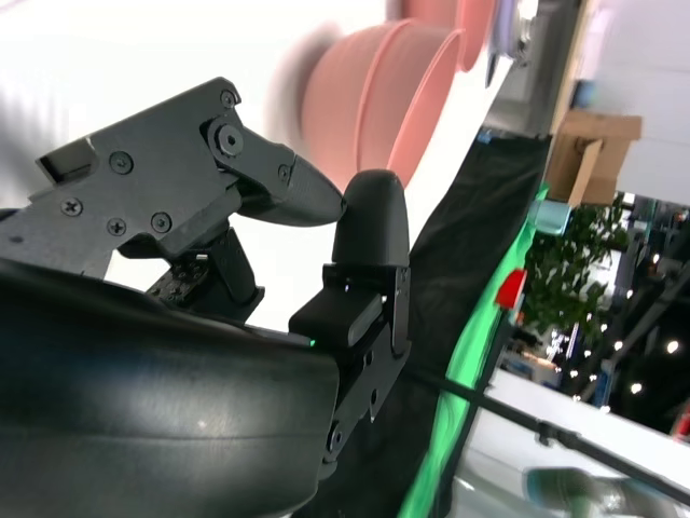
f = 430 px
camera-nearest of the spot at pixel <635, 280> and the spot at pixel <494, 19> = the spot at pixel <494, 19>
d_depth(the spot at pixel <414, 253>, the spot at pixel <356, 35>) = 68.6 centimeters
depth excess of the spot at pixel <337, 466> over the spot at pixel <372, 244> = 65.3 centimeters
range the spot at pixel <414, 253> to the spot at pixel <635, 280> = 444.3 centimeters
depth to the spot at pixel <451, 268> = 92.1 centimeters
